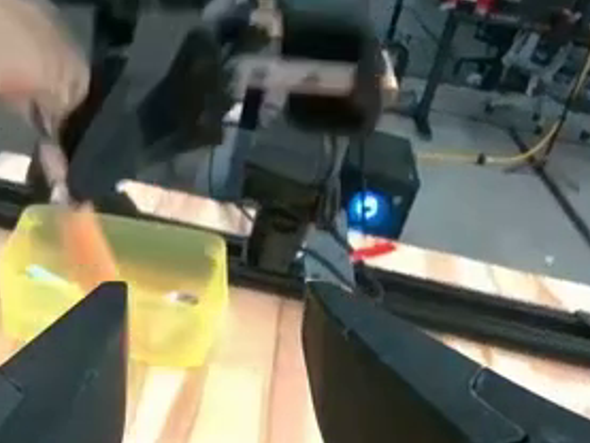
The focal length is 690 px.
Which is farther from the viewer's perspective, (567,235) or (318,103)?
(567,235)

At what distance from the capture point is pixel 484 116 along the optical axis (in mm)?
4600

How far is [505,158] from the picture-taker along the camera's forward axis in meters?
4.05

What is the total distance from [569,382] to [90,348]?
0.69m

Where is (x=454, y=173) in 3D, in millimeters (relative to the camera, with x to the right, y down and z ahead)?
(781, -246, 3682)

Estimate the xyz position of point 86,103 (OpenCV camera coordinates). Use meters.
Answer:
(-0.075, -0.042, 0.237)

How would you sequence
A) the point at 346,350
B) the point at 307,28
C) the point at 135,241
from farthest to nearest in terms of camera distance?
the point at 135,241, the point at 307,28, the point at 346,350

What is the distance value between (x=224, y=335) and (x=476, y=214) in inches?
109.87

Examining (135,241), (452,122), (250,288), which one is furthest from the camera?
(452,122)

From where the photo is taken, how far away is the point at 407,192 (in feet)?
7.11

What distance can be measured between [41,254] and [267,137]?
0.24m

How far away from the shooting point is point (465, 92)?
450.6cm

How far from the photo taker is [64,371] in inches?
2.79

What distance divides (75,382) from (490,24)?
4.21m

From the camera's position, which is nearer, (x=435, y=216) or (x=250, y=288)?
(x=250, y=288)

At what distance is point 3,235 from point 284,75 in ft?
1.66

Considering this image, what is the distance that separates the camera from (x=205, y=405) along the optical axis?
0.54 meters

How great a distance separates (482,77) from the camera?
443.8 cm

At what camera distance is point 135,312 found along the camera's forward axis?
0.54 m

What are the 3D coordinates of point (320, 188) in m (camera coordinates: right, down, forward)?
(0.020, -0.031, 0.651)

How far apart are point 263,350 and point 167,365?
0.09m

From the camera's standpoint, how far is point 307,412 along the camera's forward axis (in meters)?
0.56

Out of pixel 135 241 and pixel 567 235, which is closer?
pixel 135 241
